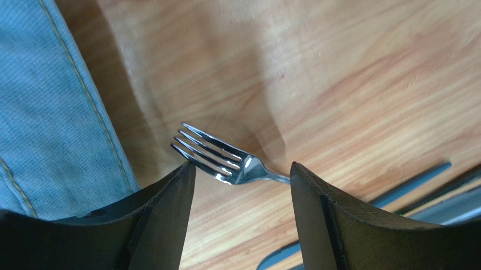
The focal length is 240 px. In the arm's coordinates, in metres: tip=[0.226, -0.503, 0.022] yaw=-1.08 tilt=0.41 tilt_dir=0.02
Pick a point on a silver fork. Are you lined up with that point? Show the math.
Silver fork: at (217, 160)
Where the gripper would land: (241, 165)
Gap right in the picture ≈ -0.014 m
Gap up in the picture ≈ 0.003 m
Picture right, in the arm's axes = (cos(yaw), sin(yaw)) = (cos(-1.08), sin(-1.08)) = (0.471, -0.882)
Picture up, in the arm's axes = (-sin(yaw), cos(yaw)) = (0.882, 0.471)
Move = gap right × picture right + gap up × picture up = -0.014 × (0.471, -0.882) + 0.003 × (0.882, 0.471) = (-0.004, 0.014) m
New position = tip + move = (0.226, -0.503) + (-0.004, 0.014) = (0.222, -0.489) m
Length of the move = √((-0.004)² + 0.014²) = 0.015 m
Lined up (within 0.02 m)? 0.015 < 0.02, so yes
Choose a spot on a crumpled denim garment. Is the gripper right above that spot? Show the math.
Crumpled denim garment: at (51, 112)
Where the gripper would land: (241, 165)
Gap right in the picture ≈ -0.077 m
Gap up in the picture ≈ 0.053 m
Picture right, in the arm's axes = (cos(yaw), sin(yaw)) = (cos(-1.08), sin(-1.08)) = (0.471, -0.882)
Picture up, in the arm's axes = (-sin(yaw), cos(yaw)) = (0.882, 0.471)
Move = gap right × picture right + gap up × picture up = -0.077 × (0.471, -0.882) + 0.053 × (0.882, 0.471) = (0.010, 0.093) m
New position = tip + move = (0.226, -0.503) + (0.010, 0.093) = (0.236, -0.410) m
Length of the move = √(0.010² + 0.093²) = 0.094 m
Lined up (within 0.02 m)? 0.094 ≥ 0.02, so no
